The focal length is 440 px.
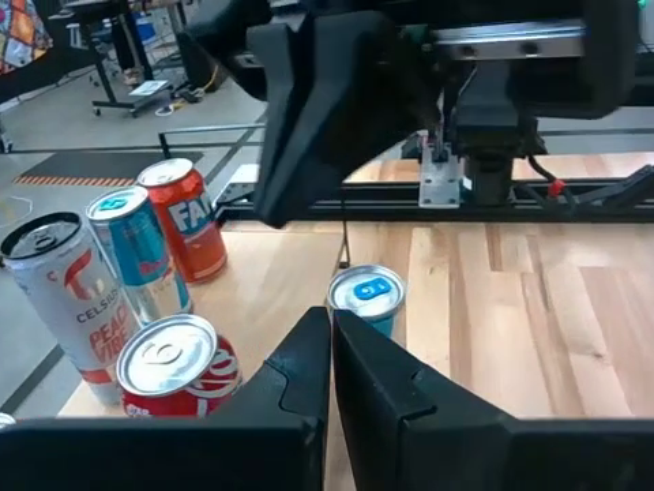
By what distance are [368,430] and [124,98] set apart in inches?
184.51

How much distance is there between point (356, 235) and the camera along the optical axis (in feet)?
1.923

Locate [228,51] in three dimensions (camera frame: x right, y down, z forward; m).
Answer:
(-0.051, -0.100, 0.223)

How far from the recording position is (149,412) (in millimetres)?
208

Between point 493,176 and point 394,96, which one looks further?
point 493,176

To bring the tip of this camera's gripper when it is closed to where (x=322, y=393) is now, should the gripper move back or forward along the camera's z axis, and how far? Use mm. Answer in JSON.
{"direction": "back", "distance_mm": 45}

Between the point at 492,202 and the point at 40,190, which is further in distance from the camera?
the point at 40,190

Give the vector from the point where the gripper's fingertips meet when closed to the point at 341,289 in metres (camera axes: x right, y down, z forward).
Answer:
(0.008, 0.010, 0.196)

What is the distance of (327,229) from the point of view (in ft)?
1.958

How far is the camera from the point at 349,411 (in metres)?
0.085

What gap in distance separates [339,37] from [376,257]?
0.403 meters

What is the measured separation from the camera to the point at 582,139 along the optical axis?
260.1 cm

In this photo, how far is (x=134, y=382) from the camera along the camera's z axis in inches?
8.39

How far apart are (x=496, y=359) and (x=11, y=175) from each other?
3823mm

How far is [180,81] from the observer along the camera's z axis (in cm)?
432.1

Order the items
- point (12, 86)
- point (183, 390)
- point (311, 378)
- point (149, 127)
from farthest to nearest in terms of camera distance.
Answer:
point (12, 86) → point (149, 127) → point (183, 390) → point (311, 378)

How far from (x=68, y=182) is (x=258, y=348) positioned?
3117 millimetres

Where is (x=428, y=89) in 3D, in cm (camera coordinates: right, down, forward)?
(3.7, -5.7, 16.6)

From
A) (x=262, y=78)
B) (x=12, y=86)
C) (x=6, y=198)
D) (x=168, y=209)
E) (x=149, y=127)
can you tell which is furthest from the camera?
(x=12, y=86)

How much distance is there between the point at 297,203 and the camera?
0.171m

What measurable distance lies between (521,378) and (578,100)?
0.974 feet

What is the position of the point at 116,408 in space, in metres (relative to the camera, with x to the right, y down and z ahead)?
(-0.174, 0.135, 0.348)

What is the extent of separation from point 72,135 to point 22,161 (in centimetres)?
50.3

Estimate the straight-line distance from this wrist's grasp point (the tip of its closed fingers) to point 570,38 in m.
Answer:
0.106

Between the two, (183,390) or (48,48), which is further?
(48,48)

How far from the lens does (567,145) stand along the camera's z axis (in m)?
2.581

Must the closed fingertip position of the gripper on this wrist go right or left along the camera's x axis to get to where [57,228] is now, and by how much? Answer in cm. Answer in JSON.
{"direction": "left", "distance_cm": 18.6}
